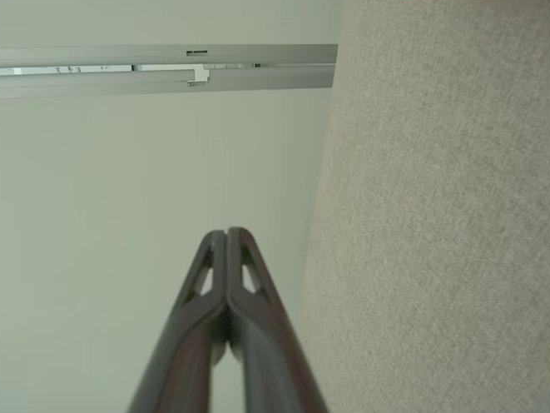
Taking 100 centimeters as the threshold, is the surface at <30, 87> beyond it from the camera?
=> No.
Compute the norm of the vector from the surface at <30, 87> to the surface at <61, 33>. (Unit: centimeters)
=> Roughly 9.8 centimeters.
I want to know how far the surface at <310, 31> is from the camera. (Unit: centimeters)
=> Roughly 65.9 centimeters.
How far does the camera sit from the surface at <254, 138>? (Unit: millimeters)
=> Roughly 725 millimeters.
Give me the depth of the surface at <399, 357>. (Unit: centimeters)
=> Roughly 26.3 centimeters.
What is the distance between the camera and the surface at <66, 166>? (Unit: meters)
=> Roughly 0.669 meters.
